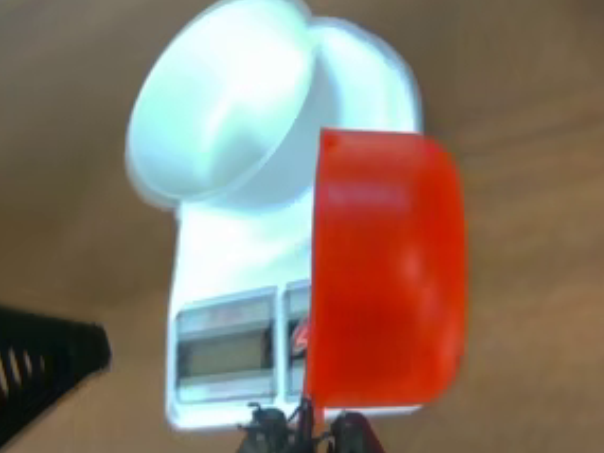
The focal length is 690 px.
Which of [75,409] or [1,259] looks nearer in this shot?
[75,409]

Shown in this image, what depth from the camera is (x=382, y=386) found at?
9.6cm

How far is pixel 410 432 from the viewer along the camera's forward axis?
0.315 metres

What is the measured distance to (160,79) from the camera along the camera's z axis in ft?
1.258

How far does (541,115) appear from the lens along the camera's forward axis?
334mm

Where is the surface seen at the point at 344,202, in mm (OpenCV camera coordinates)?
(6, -3, 96)

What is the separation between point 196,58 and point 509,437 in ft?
0.835

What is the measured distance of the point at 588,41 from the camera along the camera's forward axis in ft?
1.100

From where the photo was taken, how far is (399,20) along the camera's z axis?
41.3 centimetres

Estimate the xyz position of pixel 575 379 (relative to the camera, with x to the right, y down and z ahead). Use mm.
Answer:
(113, 63, 282)

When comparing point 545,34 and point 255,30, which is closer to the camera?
point 545,34

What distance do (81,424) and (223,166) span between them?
0.620 feet

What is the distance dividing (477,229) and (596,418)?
10.0cm

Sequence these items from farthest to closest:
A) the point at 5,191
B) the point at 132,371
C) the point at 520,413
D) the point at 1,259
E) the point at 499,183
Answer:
1. the point at 5,191
2. the point at 1,259
3. the point at 132,371
4. the point at 499,183
5. the point at 520,413

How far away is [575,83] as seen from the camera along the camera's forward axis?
0.331 meters

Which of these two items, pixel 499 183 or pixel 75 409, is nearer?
pixel 499 183

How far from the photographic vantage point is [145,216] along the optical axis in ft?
1.568

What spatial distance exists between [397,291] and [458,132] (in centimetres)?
28.0

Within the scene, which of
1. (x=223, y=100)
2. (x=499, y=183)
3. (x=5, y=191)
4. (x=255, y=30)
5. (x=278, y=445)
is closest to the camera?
(x=278, y=445)

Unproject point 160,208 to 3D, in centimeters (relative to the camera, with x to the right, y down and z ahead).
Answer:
(-9.6, -1.3, 47.2)

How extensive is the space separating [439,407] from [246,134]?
0.179 m

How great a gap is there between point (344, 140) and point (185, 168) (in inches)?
11.40

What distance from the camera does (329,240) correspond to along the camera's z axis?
94mm
